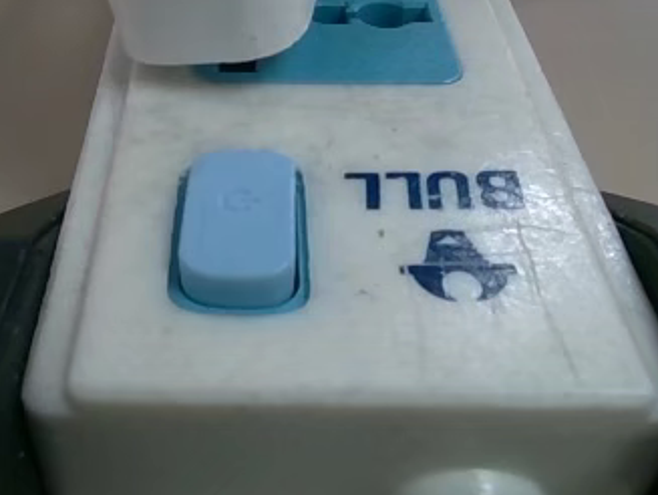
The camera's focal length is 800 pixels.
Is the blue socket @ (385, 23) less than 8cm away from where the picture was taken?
no

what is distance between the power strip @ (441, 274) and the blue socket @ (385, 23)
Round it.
5cm

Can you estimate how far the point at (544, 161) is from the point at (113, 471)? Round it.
5cm

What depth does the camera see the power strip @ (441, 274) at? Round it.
8cm

